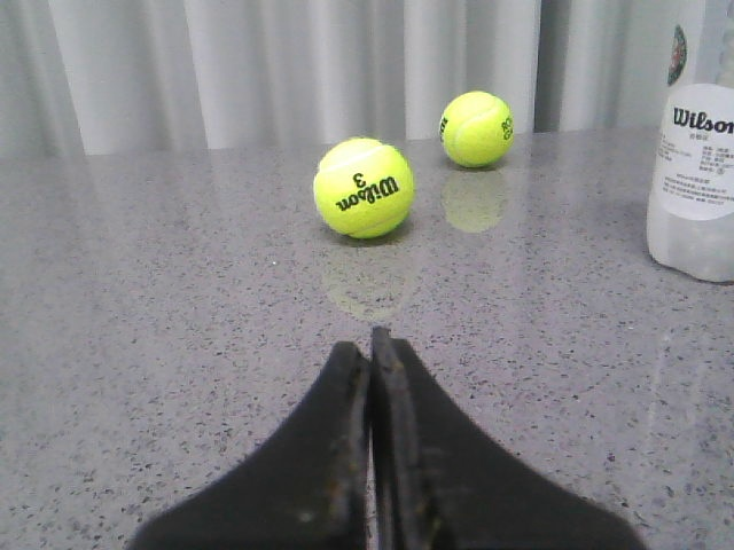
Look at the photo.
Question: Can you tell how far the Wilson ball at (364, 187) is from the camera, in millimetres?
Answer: 352 millimetres

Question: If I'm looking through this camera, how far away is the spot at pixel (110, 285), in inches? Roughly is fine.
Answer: 13 inches

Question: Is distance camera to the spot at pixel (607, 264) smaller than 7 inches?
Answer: No

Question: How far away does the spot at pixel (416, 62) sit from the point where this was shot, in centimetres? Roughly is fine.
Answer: 60 centimetres

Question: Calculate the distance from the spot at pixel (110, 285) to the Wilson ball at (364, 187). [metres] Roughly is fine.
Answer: 0.16 metres

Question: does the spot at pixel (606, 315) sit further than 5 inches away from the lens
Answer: Yes

